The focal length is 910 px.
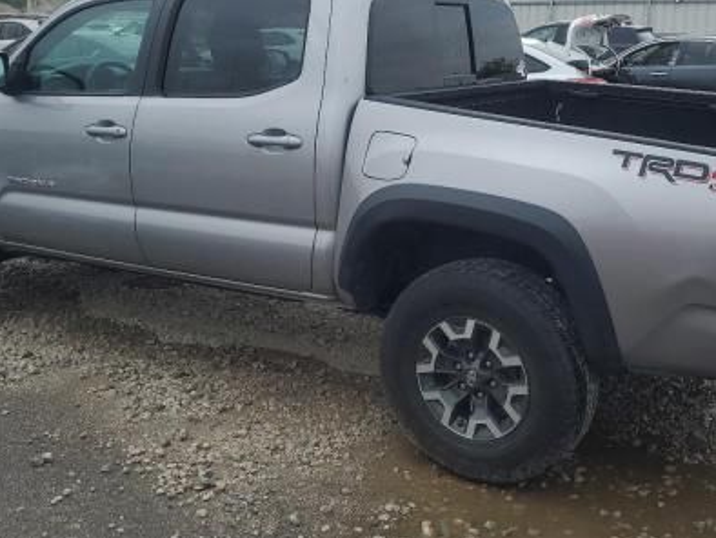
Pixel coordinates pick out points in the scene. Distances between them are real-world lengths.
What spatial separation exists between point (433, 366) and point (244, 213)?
1057 mm

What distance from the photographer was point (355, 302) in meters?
3.62

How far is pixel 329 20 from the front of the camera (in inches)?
141

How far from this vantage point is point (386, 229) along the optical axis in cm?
341

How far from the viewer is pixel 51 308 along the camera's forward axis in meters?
5.41

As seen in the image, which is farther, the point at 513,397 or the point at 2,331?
the point at 2,331

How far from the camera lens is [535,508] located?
128 inches

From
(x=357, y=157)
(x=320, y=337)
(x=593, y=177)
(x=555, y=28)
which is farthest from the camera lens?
(x=555, y=28)

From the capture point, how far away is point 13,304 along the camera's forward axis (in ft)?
18.0

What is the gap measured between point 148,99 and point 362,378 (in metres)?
1.63

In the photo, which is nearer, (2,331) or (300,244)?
(300,244)

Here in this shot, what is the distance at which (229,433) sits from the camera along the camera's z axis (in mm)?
3848

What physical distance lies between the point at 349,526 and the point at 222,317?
2203 millimetres

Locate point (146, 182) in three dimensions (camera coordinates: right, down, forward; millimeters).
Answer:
(-946, -388, 4098)

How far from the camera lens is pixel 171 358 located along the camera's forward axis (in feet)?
15.2

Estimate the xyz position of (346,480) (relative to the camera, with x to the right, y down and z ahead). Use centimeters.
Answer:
(-4, 80, 347)

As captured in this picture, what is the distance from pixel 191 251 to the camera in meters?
4.02

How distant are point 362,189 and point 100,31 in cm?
181

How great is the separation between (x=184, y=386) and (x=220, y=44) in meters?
1.58

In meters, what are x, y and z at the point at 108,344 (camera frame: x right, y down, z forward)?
(-1.31, 0.39, 4.85)

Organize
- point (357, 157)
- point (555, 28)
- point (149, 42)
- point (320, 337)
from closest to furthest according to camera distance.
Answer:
1. point (357, 157)
2. point (149, 42)
3. point (320, 337)
4. point (555, 28)

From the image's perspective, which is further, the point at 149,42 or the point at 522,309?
the point at 149,42

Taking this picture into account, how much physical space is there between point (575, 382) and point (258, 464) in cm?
130
